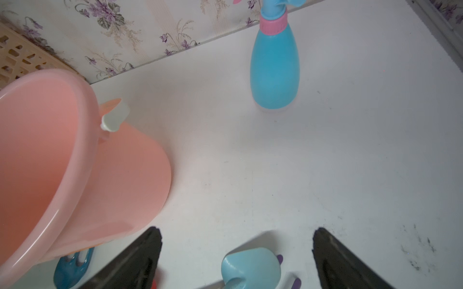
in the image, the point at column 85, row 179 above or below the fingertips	Above
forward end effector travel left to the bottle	17 cm
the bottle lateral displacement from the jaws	Right: 5 cm
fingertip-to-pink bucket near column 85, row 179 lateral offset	Left: 13 cm
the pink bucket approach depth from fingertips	5 cm
